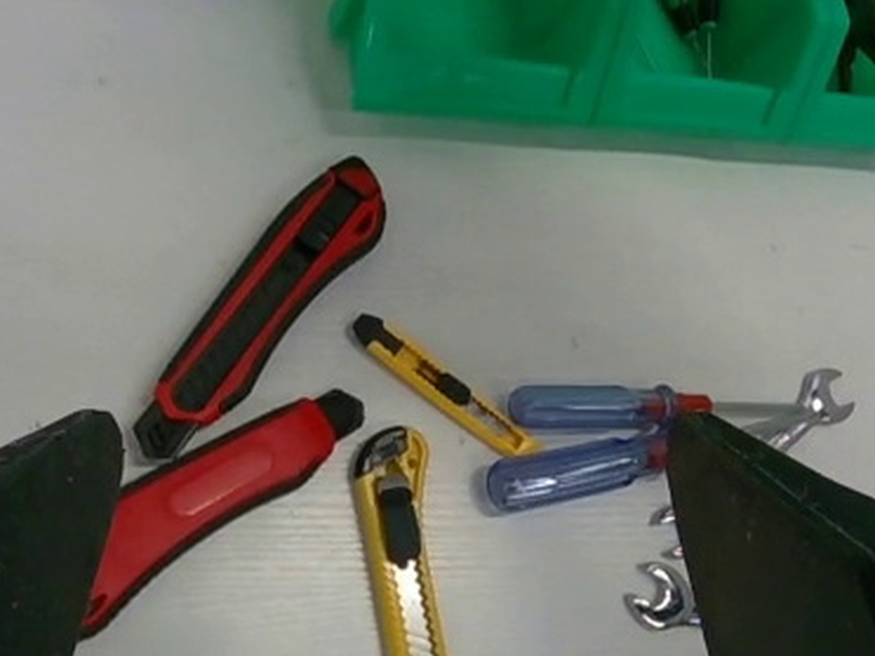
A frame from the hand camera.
will need to grip the red-black utility knife at (330, 224), how wide is it
Give it in millimetres. 30
Next: overall length of the red-black utility knife at (330, 224). Give it in millimetres. 154
Please compute the straight-line distance between the yellow box cutter at (391, 459) and the red-black utility knife at (330, 224). Give it in millimetres. 103
Need depth of the red-black utility knife at (330, 224) from the camera. Give it in millimetres. 394
